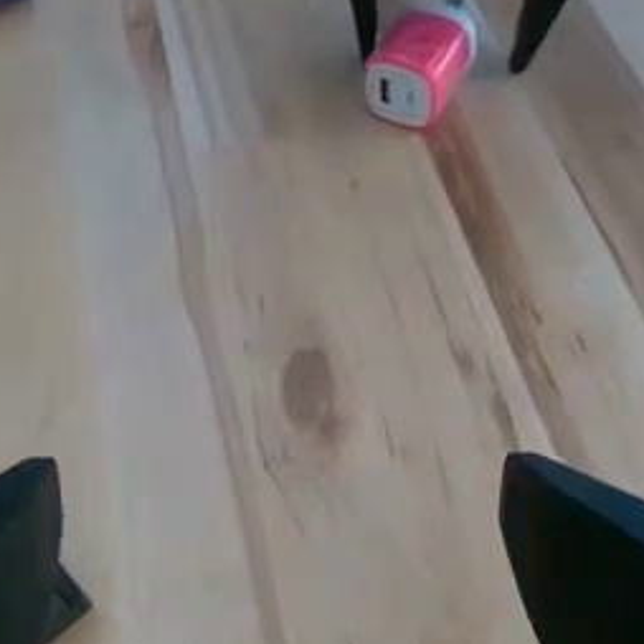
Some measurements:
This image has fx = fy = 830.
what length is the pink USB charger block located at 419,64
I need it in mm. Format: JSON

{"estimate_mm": 49}

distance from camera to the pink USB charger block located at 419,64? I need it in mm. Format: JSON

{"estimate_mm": 289}

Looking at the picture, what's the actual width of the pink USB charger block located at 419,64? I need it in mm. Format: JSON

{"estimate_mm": 31}

